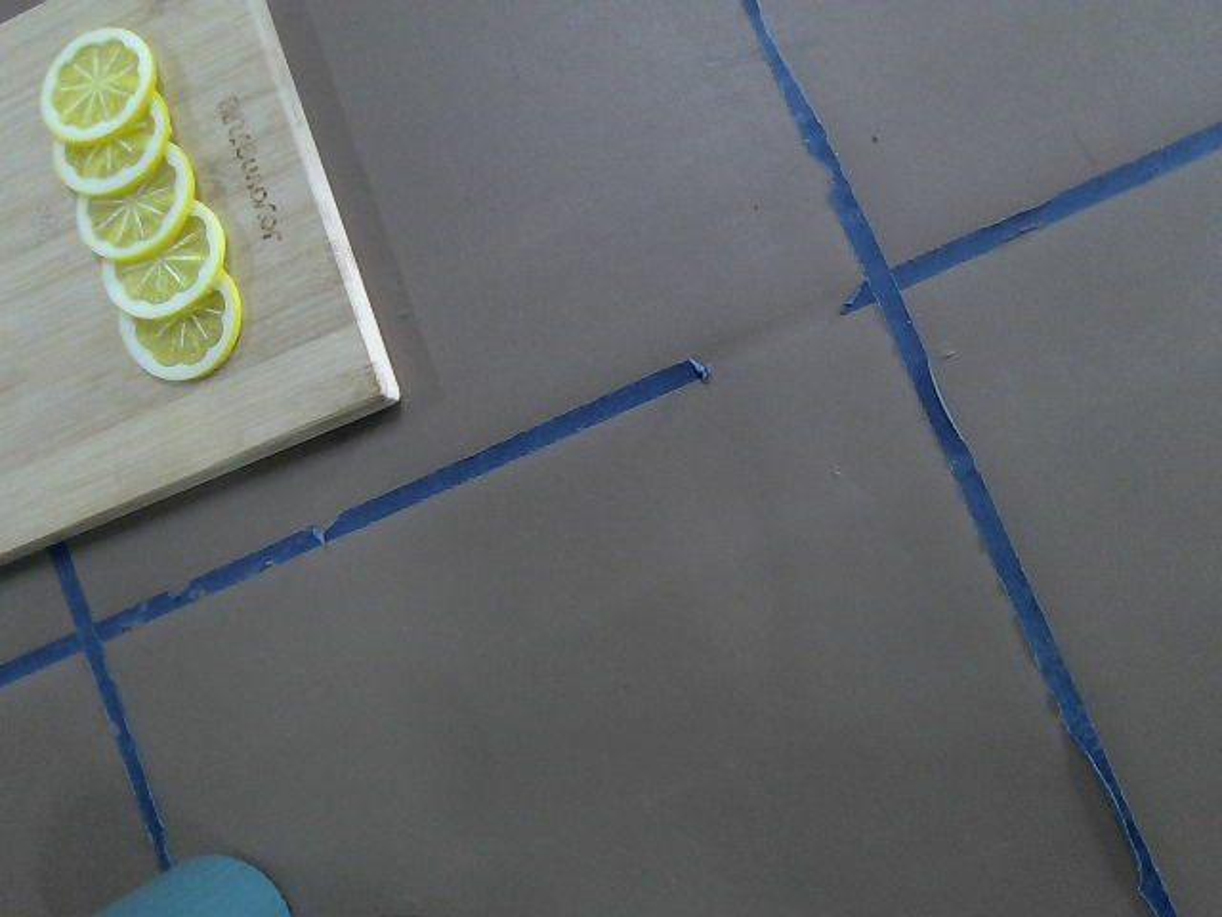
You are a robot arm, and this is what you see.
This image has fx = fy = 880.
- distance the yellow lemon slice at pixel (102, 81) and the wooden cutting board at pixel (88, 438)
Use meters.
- ~0.164 m
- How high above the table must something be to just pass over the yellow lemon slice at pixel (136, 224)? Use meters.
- Its top is 0.026 m up.
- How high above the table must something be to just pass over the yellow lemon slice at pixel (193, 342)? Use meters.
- Its top is 0.020 m up.
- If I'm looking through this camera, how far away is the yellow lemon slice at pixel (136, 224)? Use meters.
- Estimated at 0.396 m.
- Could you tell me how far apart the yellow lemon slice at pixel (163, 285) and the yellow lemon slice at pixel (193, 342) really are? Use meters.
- approx 0.028 m
